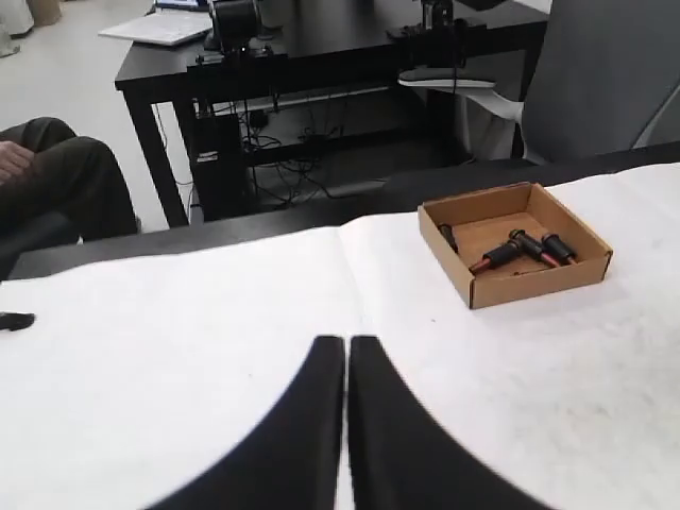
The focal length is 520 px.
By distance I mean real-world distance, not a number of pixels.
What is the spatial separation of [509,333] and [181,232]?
1.442ft

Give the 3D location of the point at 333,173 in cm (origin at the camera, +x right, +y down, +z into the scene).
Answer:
(-3.5, -25.4, 226.5)

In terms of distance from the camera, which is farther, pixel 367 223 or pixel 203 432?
pixel 367 223

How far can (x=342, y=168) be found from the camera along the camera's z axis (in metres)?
2.301

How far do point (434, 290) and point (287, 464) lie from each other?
0.511 meters

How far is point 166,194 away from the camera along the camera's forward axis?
4.875 feet

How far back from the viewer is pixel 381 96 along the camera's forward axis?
2.800 m

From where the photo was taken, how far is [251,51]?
136.4 centimetres

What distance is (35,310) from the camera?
591 millimetres

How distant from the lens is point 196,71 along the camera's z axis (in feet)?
4.308

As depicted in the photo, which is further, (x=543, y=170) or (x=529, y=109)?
(x=529, y=109)

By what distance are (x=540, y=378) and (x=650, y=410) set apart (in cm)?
8.5

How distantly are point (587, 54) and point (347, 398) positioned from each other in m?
1.231

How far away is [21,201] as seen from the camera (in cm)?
134.3

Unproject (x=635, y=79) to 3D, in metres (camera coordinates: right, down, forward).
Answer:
(0.561, -0.292, 1.009)

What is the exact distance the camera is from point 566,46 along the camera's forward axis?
3.933 ft

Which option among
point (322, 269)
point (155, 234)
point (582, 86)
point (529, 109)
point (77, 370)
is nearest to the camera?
point (77, 370)

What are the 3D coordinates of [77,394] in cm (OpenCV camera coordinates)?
(-24.3, 15.0, 48.8)

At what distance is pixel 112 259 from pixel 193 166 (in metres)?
1.055

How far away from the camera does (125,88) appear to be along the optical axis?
51.46 inches

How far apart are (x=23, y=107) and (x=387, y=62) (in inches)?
110.62

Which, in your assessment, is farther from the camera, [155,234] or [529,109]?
[529,109]

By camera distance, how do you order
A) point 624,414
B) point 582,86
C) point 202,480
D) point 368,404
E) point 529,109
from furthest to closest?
1. point 529,109
2. point 582,86
3. point 624,414
4. point 368,404
5. point 202,480
